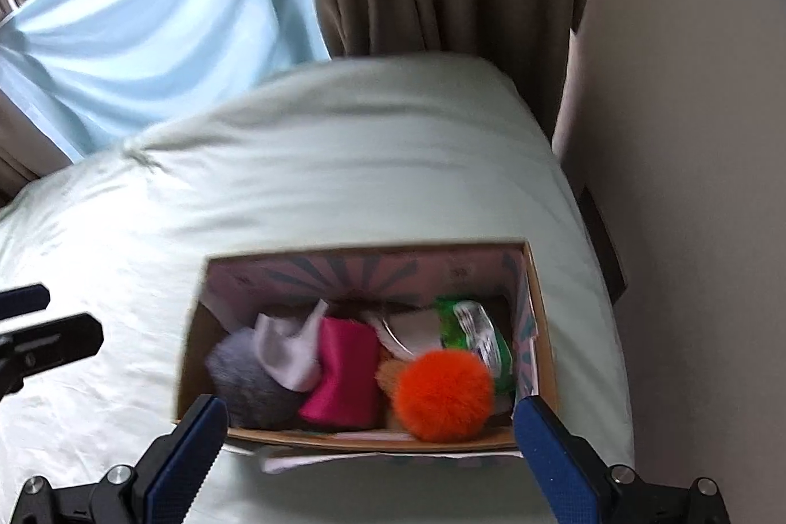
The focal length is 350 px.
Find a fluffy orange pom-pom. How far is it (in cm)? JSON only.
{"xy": [444, 396], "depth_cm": 22.8}
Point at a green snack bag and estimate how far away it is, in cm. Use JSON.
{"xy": [467, 326], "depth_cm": 29.6}
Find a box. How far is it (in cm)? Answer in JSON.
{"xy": [416, 274], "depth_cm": 32.0}
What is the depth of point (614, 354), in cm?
30.1
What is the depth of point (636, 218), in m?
0.444
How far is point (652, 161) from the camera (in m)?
0.367
